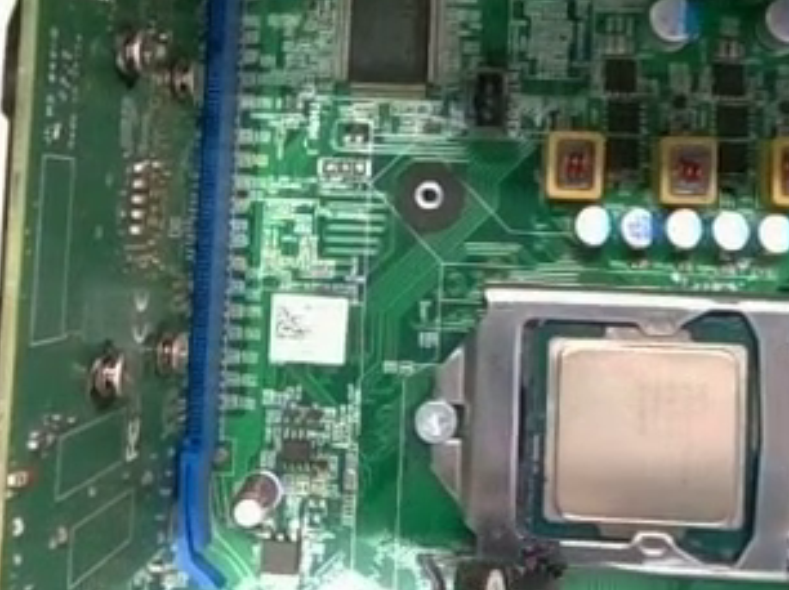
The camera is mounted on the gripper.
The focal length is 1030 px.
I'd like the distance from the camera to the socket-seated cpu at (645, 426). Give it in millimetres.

Roughly 167 mm

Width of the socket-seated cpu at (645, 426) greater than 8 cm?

No

